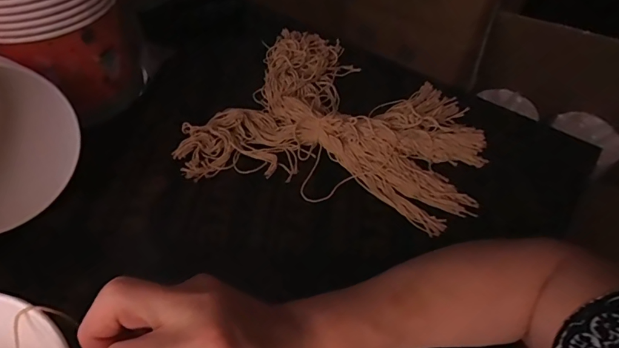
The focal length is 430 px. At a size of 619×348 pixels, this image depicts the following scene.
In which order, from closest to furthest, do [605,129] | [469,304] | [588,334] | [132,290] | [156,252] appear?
1. [132,290]
2. [588,334]
3. [469,304]
4. [156,252]
5. [605,129]

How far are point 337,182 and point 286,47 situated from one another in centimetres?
21.7

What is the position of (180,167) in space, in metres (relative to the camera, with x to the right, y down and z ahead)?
(-0.145, -0.007, 0.483)

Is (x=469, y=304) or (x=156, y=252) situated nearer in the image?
(x=469, y=304)

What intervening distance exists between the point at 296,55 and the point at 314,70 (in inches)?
1.24

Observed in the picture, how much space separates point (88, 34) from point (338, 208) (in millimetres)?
321

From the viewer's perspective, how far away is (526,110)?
111.6 cm

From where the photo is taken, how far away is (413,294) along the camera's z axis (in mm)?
296

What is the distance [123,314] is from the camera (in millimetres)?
219

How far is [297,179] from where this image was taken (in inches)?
18.82

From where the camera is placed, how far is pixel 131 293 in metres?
0.22

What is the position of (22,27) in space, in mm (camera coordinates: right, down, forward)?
(-271, -138, 406)

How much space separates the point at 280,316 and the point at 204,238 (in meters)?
0.18

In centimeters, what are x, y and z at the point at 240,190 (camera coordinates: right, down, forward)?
(-7.4, 1.7, 46.4)

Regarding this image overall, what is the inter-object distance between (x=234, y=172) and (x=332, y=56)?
0.23 metres

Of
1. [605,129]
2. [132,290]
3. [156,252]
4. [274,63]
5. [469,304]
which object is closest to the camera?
[132,290]

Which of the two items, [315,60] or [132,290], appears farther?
[315,60]

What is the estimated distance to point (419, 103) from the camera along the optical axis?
1.805 ft

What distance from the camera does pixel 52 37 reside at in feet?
1.39

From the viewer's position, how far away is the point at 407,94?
59.2 cm

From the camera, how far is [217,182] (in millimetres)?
472

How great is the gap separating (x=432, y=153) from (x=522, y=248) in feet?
0.61

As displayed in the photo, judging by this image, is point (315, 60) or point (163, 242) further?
point (315, 60)
